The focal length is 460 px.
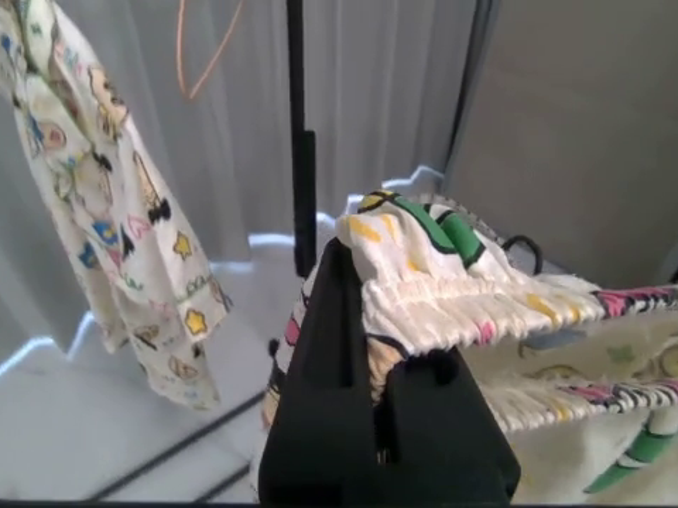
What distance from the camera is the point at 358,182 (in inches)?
67.78

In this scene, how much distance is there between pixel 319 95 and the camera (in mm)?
1383

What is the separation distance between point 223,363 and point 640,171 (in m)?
1.262

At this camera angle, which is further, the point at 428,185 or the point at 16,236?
the point at 428,185

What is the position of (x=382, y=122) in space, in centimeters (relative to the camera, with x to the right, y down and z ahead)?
(14.9, -45.9, 160.8)

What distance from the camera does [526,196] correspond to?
1.582 metres

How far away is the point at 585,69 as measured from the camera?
1.315 meters

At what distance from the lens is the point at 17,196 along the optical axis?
39.14 inches

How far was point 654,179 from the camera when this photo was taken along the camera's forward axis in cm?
128.1

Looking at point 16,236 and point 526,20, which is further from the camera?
point 526,20

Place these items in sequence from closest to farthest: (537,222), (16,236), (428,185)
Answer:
(16,236) < (537,222) < (428,185)

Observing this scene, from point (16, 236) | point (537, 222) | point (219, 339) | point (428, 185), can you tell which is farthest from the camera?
point (428, 185)

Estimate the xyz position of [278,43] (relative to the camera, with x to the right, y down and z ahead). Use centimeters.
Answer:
(-15.7, -55.4, 119.8)

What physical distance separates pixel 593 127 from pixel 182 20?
114.6 cm

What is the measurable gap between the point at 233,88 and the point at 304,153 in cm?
60.1

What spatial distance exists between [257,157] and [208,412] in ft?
2.388

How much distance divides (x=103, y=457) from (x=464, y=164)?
1.460 metres

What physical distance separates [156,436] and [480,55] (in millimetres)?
1490

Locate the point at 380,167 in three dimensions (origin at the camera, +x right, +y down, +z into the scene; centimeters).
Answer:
(15.6, -32.7, 174.6)

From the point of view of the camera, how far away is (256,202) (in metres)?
1.453

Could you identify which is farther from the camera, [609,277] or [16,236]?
[609,277]

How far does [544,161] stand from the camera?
4.905 feet

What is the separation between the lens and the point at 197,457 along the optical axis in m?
1.038
